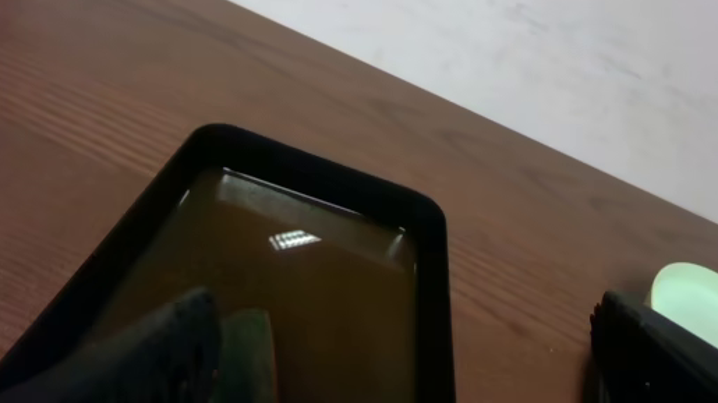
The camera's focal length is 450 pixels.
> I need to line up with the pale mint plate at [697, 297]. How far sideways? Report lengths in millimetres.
269mm right
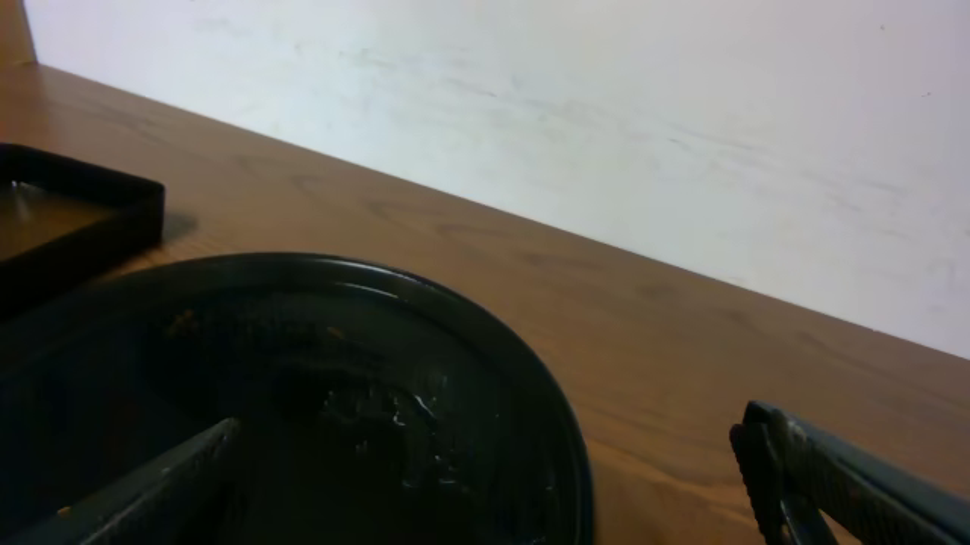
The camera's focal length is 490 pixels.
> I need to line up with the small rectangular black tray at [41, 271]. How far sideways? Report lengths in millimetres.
299mm left
